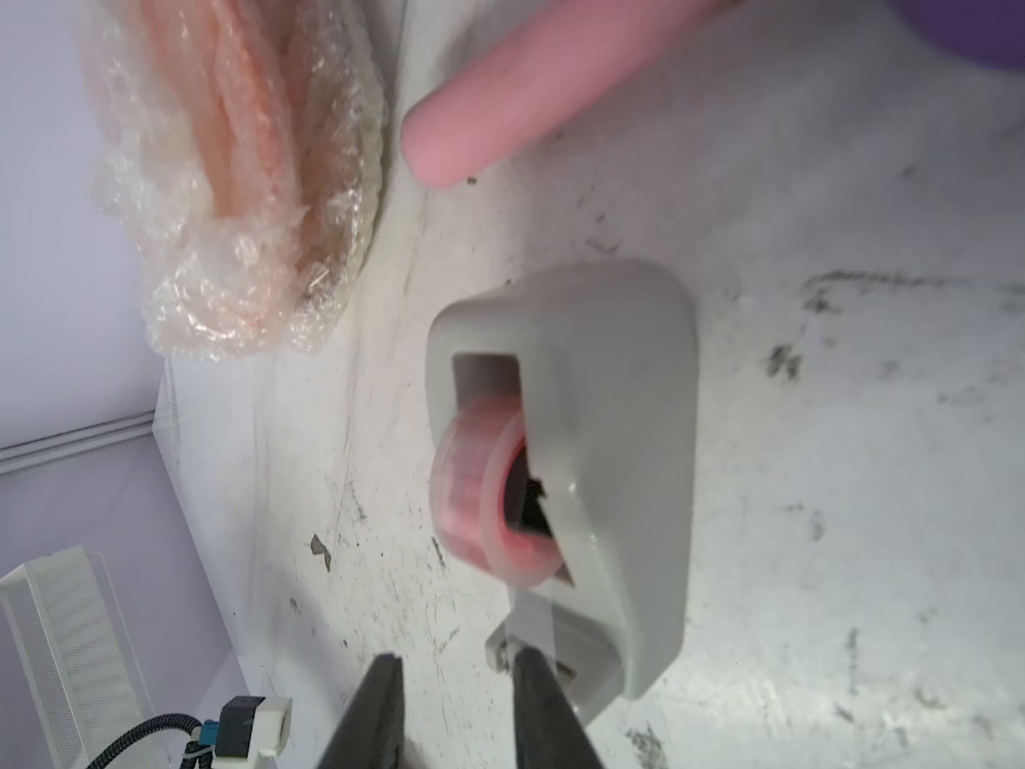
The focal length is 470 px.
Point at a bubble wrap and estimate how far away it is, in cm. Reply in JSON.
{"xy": [233, 91], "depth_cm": 14.9}
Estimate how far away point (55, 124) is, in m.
0.302
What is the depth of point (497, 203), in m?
0.160
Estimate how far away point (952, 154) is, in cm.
8.4
